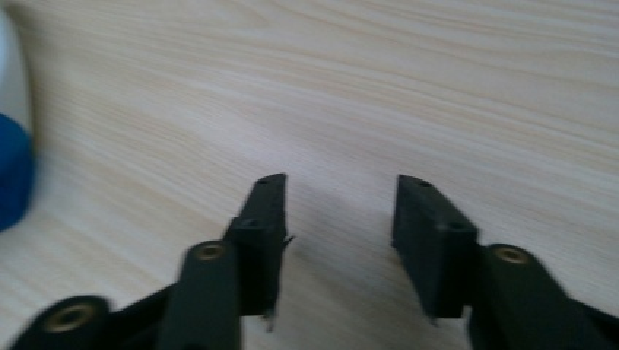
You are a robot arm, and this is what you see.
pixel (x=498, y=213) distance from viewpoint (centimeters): 11.3
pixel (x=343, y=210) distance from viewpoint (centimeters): 12.0
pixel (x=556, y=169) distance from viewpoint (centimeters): 11.8
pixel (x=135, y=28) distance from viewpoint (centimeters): 18.0
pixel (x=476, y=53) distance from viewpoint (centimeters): 14.6
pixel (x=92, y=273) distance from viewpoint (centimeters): 12.0
